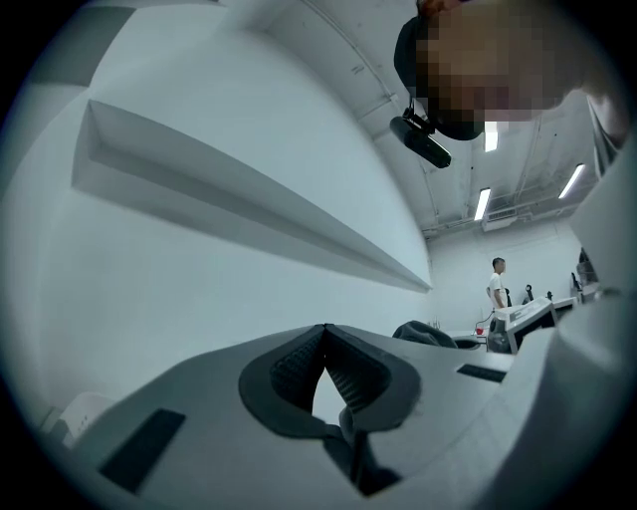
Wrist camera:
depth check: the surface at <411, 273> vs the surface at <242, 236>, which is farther surface at <411, 273>
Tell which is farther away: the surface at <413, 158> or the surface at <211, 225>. surface at <413, 158>
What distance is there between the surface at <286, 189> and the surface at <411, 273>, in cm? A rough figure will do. 155
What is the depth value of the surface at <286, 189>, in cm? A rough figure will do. 39
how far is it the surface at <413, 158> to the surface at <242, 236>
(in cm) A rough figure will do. 231
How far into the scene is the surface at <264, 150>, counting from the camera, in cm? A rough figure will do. 33
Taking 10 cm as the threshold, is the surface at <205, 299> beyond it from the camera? yes
